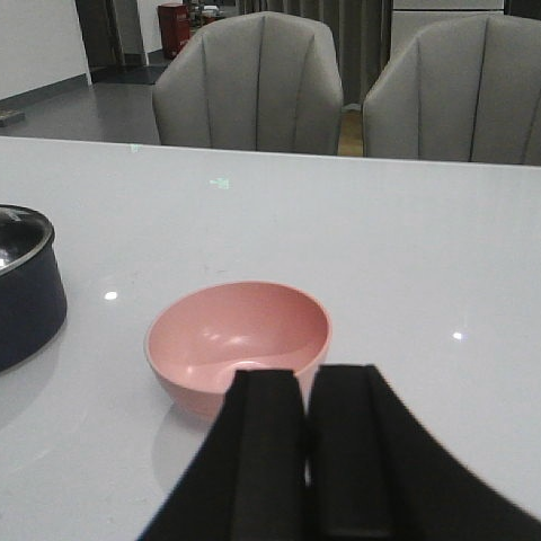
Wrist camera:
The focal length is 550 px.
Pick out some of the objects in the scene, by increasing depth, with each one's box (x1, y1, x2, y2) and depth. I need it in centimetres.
1. pink bowl: [145, 282, 331, 418]; 43.0 cm
2. gray chair: [153, 12, 343, 154]; 138.1 cm

